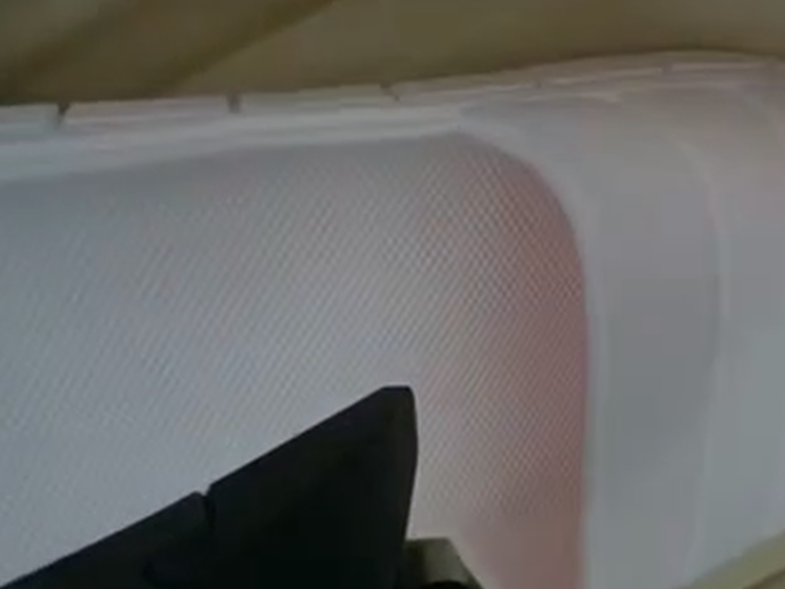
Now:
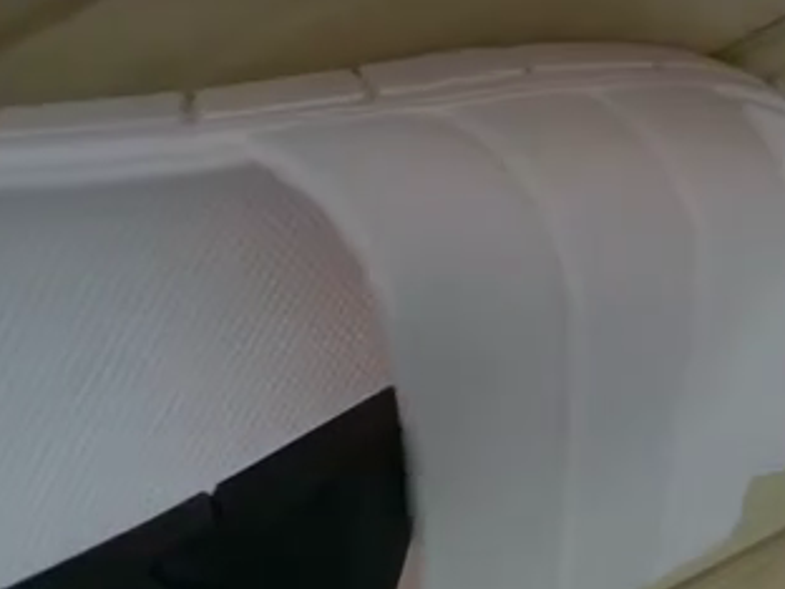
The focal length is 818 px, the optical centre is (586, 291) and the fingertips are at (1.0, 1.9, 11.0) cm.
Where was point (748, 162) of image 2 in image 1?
out of view
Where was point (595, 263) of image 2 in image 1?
[742, 226]
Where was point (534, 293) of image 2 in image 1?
[698, 247]
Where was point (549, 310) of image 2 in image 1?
[709, 264]
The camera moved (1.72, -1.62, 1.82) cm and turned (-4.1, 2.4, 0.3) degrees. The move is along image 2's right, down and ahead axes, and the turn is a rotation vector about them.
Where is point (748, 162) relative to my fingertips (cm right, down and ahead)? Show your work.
Same point in image 1: out of view, so can't triangulate
Depth ≈ 13.4 cm
Right of the camera = (x − centre x) × depth ÷ focal length = (748 − 586) × 13.4 ÷ 818 = 2.7 cm
Down from the camera = (y − centre y) × depth ÷ focal length = (162 − 291) × 13.4 ÷ 818 = -2.1 cm
Offset = (right, down, depth) − fingertips = (2.7, -2.1, 13.4) − (1.0, 1.9, 11.0) = (1.7, -4.0, 2.4) cm
Between the fingers? no
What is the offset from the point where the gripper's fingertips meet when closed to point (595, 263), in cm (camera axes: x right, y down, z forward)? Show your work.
Same point in image 1: (742, 226)
Lens distortion: small
Corrected for the turn = (742, 226) rotated by (4.1, -2.4, -0.3) degrees = (707, 167)
Disparity in x = 707 − 595 = 112 px
Pixels from centre = 707 − 586 = 121 px
Depth = (focal length × move right − pixels from centre × move ahead) ÷ disparity = (818 × 1.72 − 121 × 1.82) ÷ 112 = (1406.96 − 220.22) ÷ 112 = 1186.74 ÷ 112 = 10.6 cm
Right of the camera = (x − centre x) × depth ÷ focal length = (595 − 586) × 10.6 ÷ 818 = 0.1 cm
Down from the camera = (y − centre y) × depth ÷ focal length = (263 − 291) × 10.6 ÷ 818 = -0.4 cm
Offset = (right, down, depth) − fingertips = (0.1, -0.4, 10.6) − (1.0, 1.9, 11.0) = (-0.9, -2.3, -0.4) cm
Between the fingers? no
